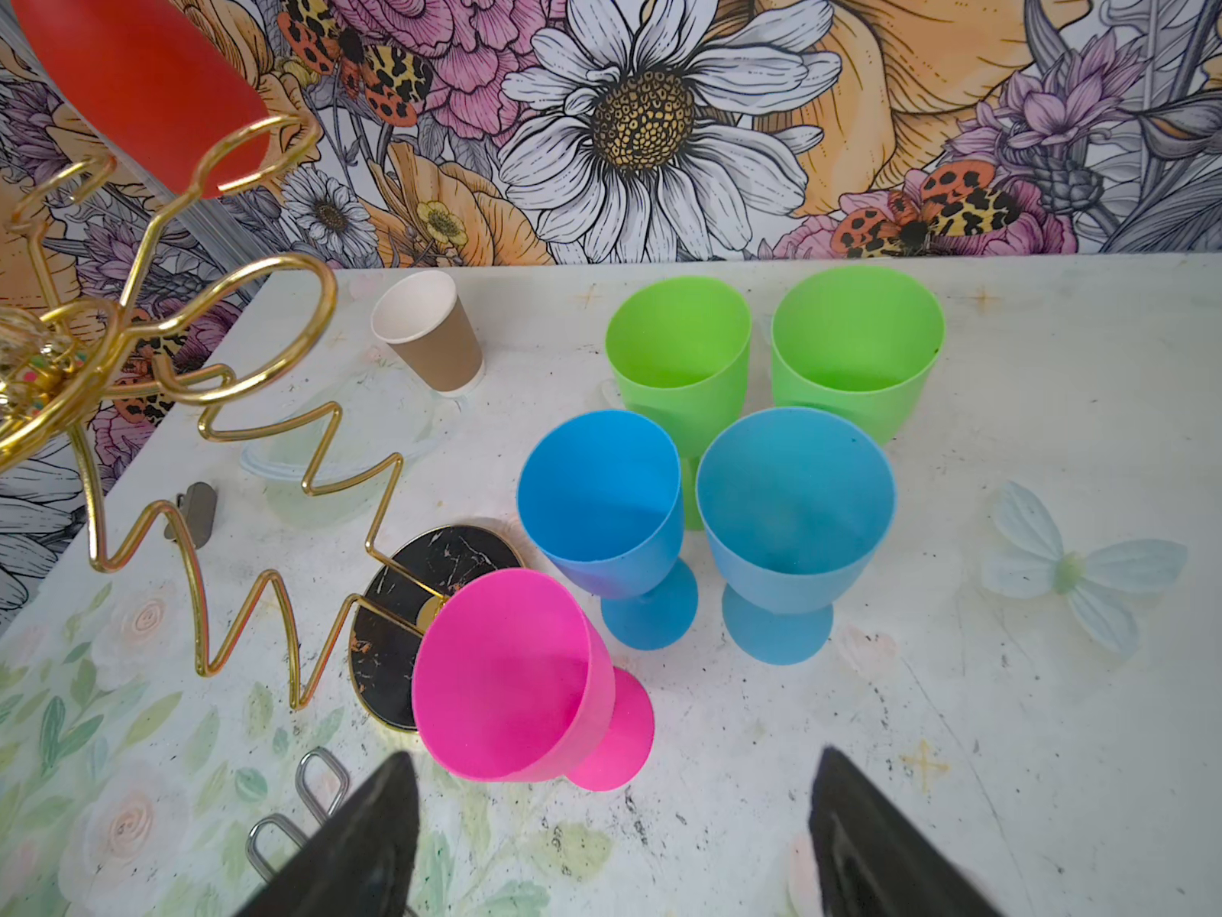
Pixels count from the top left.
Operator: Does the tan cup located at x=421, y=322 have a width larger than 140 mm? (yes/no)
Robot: No.
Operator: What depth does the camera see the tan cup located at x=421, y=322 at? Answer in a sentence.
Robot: Measured from the camera, the tan cup located at x=421, y=322 is 511 mm away.
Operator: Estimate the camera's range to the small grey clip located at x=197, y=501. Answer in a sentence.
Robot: The small grey clip located at x=197, y=501 has a depth from the camera of 535 mm.
